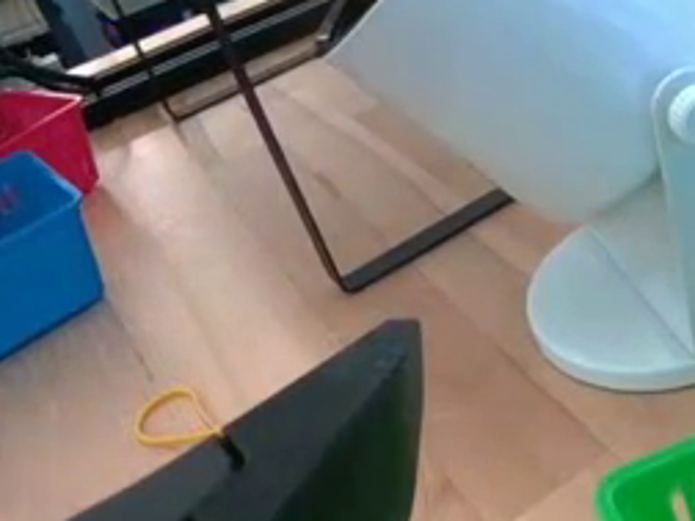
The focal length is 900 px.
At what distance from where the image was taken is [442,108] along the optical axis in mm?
260

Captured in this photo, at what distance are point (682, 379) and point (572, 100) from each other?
115mm

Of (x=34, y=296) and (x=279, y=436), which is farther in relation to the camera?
(x=34, y=296)

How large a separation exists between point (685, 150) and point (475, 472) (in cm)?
13.3

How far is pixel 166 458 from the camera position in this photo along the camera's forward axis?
374mm

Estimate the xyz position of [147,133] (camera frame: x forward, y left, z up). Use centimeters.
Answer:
(67.5, 13.7, 9.1)

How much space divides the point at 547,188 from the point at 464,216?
0.542 ft

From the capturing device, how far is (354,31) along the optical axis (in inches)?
9.67

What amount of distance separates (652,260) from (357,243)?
200 millimetres

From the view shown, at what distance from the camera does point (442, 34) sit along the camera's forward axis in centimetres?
23.5

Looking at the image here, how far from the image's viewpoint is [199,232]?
0.52 m

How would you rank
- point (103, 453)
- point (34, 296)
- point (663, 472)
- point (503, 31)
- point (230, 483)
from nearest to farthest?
point (230, 483)
point (663, 472)
point (503, 31)
point (103, 453)
point (34, 296)

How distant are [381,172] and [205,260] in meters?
0.10

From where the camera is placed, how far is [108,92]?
2.375 ft

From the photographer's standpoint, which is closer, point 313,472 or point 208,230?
point 313,472

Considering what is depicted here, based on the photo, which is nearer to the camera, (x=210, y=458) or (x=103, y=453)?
(x=210, y=458)

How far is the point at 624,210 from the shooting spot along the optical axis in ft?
0.86

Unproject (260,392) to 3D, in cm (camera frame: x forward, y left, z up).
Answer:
(38.5, 3.3, -5.4)

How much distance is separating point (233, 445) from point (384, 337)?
0.091ft

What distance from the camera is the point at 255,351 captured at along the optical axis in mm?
411

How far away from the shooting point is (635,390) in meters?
0.30

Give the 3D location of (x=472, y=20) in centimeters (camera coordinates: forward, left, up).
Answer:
(22.9, -3.2, 6.2)

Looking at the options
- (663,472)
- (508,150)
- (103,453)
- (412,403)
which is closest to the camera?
(412,403)
